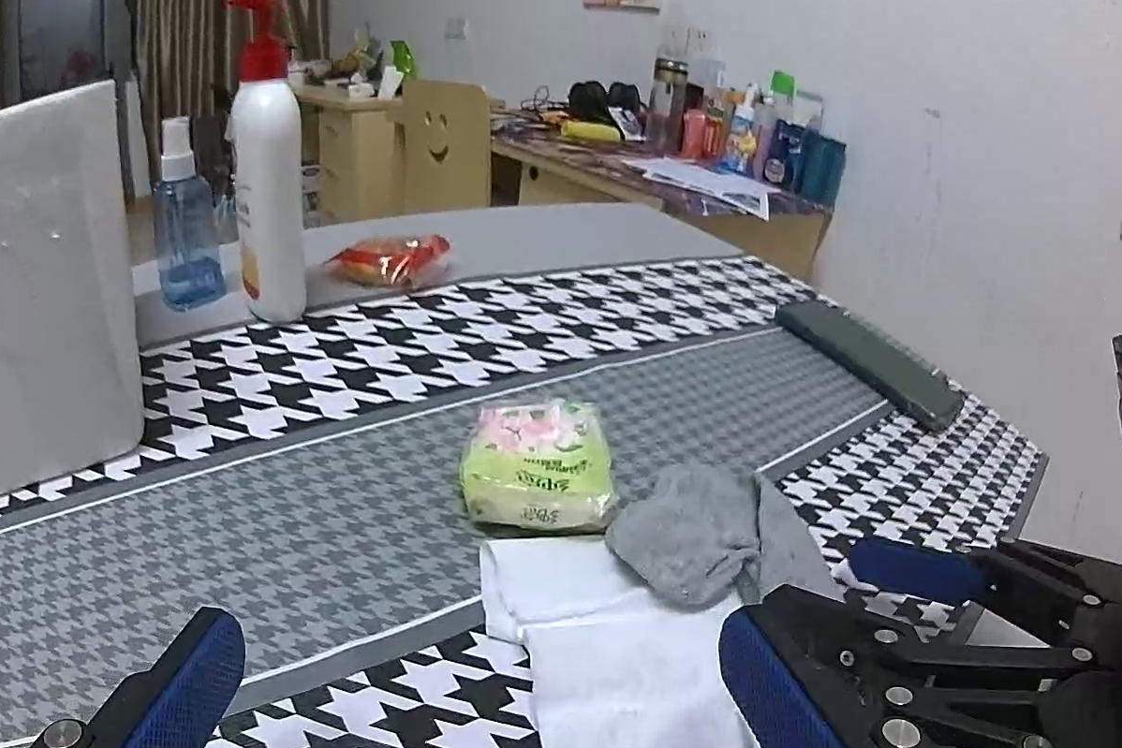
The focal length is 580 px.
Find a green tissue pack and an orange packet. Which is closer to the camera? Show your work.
Green tissue pack: pixel (538, 466), depth ≈ 22.8 cm
Orange packet: pixel (392, 260), depth ≈ 37.3 cm
Depths: 22.8 < 37.3
Closer to the camera: green tissue pack
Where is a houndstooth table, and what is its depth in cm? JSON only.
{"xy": [336, 373], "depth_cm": 29.6}
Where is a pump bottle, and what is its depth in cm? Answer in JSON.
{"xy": [271, 167], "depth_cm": 27.6}
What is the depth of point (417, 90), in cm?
111.2
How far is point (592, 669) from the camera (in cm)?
16.1
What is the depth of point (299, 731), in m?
0.147
